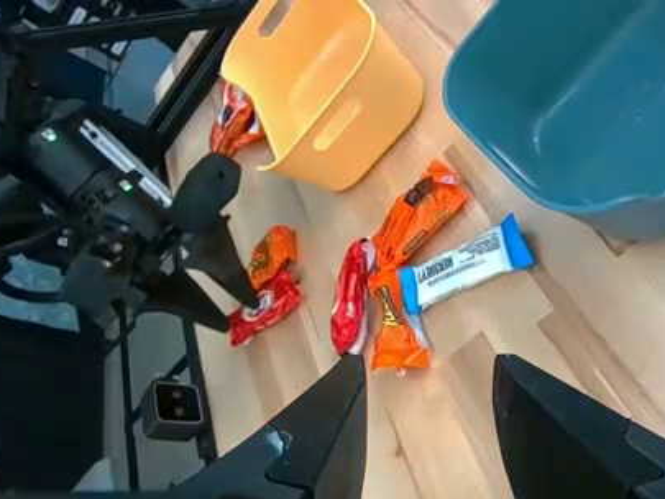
vertical offset, wrist-cam image, gripper line to the teal basket seen at (619, 97)
I need it in cm. Around 5.3 cm up, I think.
Left or right: which way must the jaws travel to line up with the teal basket seen at (619, 97)? Pretty sure it's right.
How far does the TCP still need to travel forward to reach the level of the teal basket seen at (619, 97)? I need it in cm. Looks like 22.1 cm.
